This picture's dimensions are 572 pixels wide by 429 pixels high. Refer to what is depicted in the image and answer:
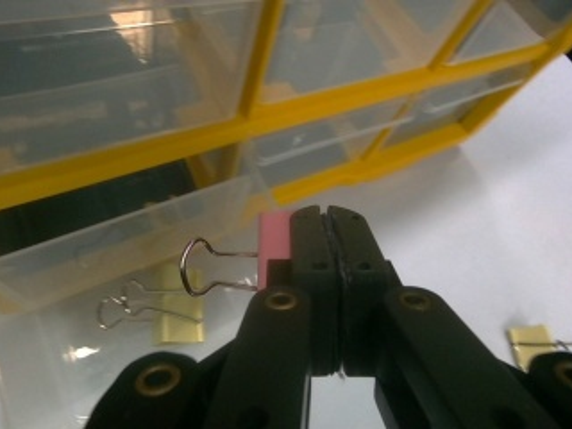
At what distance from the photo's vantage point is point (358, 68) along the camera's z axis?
7.61 inches

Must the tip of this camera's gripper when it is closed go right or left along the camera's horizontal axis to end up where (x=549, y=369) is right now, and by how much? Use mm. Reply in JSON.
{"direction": "right", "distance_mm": 30}

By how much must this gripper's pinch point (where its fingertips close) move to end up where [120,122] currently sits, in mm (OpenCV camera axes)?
(-72, -43, 33)

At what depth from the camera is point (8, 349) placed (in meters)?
0.21

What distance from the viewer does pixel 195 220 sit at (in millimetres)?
201

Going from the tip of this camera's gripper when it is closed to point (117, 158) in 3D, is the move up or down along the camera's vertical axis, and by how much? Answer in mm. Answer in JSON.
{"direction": "up", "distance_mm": 29}

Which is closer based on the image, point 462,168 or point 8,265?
point 8,265

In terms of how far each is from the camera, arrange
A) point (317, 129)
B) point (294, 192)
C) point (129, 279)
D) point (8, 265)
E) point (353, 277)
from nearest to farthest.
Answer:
point (353, 277)
point (8, 265)
point (317, 129)
point (129, 279)
point (294, 192)

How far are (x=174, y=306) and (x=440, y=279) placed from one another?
8.03 inches

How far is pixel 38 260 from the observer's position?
15.8cm

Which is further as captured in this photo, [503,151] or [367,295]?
[503,151]

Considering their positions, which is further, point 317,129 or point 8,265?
point 317,129

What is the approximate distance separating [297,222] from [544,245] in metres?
0.34

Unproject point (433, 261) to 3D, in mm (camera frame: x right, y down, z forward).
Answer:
(119, 38, 312)

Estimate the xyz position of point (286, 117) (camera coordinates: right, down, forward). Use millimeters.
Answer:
(0, -46, 185)

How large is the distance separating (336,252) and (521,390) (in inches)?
1.82

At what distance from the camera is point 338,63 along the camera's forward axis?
18.1 centimetres

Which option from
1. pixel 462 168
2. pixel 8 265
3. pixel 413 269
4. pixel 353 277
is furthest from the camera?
pixel 462 168

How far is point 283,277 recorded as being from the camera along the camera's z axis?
91 millimetres

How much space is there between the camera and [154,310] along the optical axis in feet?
0.76

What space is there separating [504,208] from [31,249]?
36.9cm

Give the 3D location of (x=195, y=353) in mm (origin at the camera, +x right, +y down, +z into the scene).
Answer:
(-55, 84, 236)

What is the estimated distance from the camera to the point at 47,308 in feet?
0.73

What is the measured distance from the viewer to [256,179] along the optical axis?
0.18 meters

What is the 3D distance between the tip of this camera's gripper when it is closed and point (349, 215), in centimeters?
1.1

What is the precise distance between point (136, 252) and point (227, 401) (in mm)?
174

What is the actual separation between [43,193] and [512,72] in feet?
0.98
